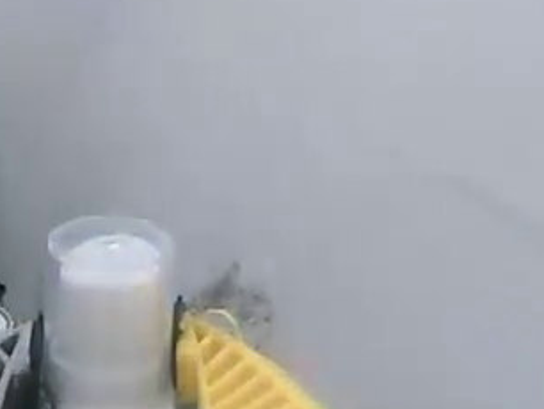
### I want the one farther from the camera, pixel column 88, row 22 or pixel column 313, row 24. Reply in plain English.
Of pixel column 88, row 22 and pixel column 313, row 24, the one with the larger depth is pixel column 88, row 22.

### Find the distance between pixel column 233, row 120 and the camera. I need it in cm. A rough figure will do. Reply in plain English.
Along the camera's viewing axis, pixel column 233, row 120 is 115 centimetres out.

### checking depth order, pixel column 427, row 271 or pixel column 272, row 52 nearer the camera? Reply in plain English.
Comparing how far pixel column 427, row 271 and pixel column 272, row 52 are from the camera, the nearer is pixel column 427, row 271.

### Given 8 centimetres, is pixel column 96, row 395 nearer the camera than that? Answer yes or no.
No

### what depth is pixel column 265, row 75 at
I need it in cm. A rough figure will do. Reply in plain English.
The image puts pixel column 265, row 75 at a depth of 112 centimetres.

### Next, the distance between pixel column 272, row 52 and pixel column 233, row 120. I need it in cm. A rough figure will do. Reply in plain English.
The distance separating pixel column 272, row 52 and pixel column 233, row 120 is roughly 11 centimetres.

